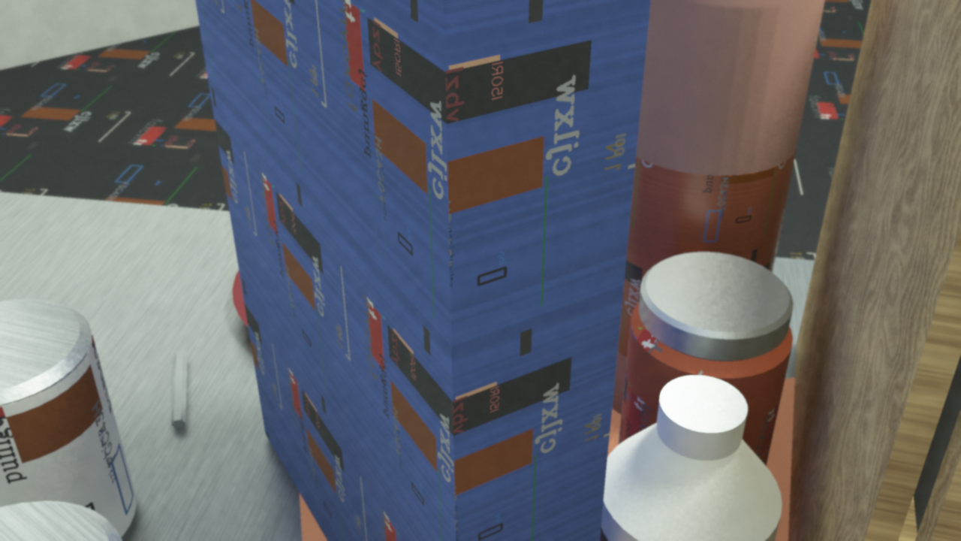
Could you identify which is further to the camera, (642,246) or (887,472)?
(642,246)

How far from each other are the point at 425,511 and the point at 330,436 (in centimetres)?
9.4

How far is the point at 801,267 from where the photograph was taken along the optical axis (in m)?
0.673

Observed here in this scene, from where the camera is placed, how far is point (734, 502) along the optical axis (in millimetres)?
348

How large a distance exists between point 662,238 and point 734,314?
0.073 metres

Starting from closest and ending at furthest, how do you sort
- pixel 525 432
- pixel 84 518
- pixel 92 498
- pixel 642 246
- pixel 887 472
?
1. pixel 887 472
2. pixel 525 432
3. pixel 84 518
4. pixel 92 498
5. pixel 642 246

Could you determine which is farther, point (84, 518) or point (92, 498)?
point (92, 498)

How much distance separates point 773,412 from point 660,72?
0.156m

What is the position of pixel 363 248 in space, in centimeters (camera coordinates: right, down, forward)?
(-3.6, -0.7, 30.8)

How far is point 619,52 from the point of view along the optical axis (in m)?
0.248

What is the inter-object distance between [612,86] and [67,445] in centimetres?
29.7

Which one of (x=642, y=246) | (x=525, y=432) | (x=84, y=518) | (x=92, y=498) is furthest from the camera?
(x=642, y=246)

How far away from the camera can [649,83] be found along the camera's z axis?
443 millimetres

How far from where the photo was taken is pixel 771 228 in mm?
481

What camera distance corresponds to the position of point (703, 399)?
1.151 ft

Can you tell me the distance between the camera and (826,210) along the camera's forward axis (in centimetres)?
54.0

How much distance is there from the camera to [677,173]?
1.493ft

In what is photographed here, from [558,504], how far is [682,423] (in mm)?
51

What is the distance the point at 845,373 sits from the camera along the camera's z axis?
1.216ft

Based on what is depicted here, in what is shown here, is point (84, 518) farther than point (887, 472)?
Yes

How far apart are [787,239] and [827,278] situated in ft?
4.809

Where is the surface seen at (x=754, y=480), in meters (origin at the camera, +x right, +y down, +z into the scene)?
(0.097, 0.074, 0.355)

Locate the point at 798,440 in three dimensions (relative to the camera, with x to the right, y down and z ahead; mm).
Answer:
(158, 85, 499)
